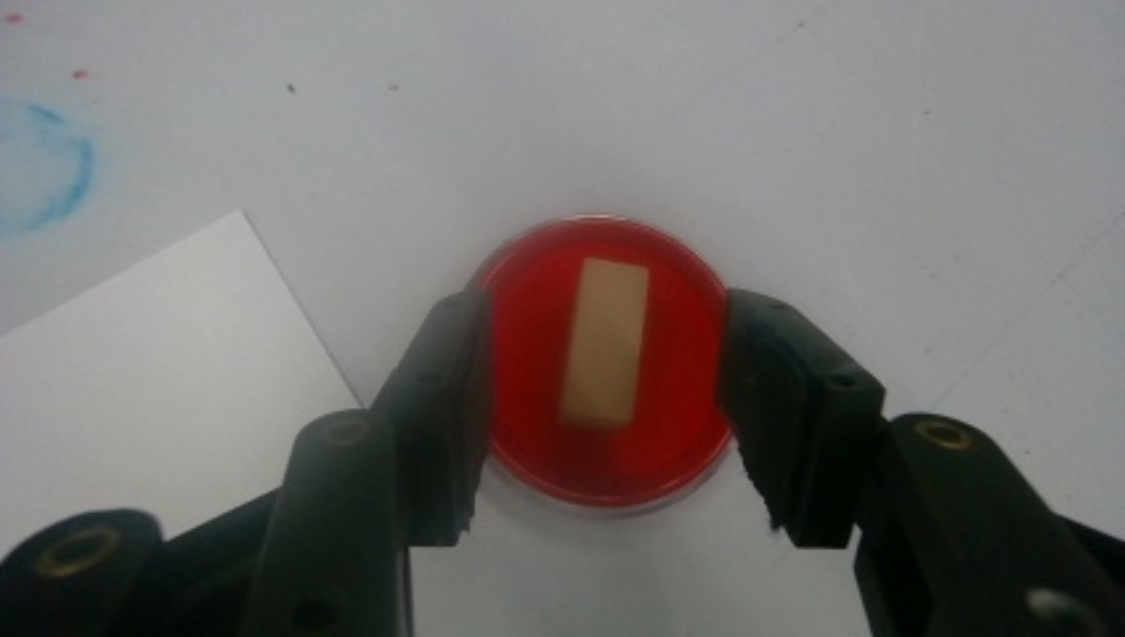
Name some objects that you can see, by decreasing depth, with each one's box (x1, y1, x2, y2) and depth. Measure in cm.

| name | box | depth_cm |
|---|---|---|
| white paper sheet | [0, 212, 356, 552] | 14.9 |
| red round lid | [475, 218, 730, 507] | 14.6 |
| beige rectangular block | [560, 257, 650, 430] | 12.7 |

